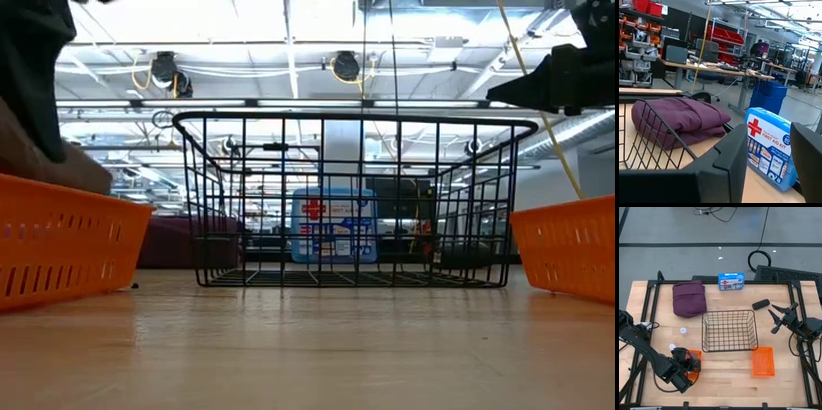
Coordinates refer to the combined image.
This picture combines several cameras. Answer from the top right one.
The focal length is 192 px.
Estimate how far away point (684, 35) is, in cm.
489.8
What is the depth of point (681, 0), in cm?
469.8
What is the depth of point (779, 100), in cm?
346.1
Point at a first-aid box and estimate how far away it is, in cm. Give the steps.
Position in the image: (766, 147)
Endpoints: (766, 110), (774, 185)
Apparent span = √((774 − 766)² + (185 − 110)²) = 75 px
Physical span ≈ 16.0 cm
Distance from the camera = focal length × physical span / apparent span = 192 × 16.0 / 75 = 41.0 cm
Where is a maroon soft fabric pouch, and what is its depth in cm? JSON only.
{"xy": [680, 123], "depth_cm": 44.5}
